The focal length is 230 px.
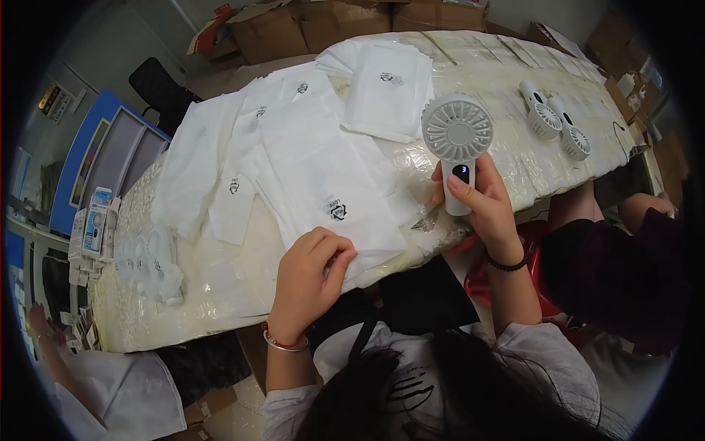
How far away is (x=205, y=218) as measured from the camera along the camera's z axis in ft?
1.039

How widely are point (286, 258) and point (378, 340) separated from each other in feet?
0.885

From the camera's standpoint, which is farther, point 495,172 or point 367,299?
point 367,299

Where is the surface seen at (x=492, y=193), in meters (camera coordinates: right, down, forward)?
(0.146, -0.040, 0.198)

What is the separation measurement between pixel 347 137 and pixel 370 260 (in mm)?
166

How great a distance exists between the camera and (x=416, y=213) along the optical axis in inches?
10.26

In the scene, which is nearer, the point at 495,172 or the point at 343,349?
the point at 495,172

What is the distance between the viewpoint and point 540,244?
51.3 centimetres

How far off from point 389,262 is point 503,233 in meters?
0.139

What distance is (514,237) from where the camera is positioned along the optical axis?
0.665 feet

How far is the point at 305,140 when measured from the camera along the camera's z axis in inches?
11.23

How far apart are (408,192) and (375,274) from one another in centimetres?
10.8

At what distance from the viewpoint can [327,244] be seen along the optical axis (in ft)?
0.795

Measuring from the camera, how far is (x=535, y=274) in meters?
0.497

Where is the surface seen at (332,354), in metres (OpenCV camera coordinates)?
(-0.040, 0.250, 0.408)

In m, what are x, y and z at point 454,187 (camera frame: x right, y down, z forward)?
(0.098, -0.042, 0.197)

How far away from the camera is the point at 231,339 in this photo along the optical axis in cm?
71.7

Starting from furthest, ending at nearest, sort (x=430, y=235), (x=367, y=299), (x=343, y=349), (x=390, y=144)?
(x=367, y=299) → (x=343, y=349) → (x=390, y=144) → (x=430, y=235)

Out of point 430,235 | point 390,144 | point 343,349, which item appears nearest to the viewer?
point 430,235

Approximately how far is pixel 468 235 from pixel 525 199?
0.381 feet

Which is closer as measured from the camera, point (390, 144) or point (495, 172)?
point (495, 172)

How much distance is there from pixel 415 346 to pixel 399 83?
416 mm

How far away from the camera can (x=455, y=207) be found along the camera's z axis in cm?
24.3
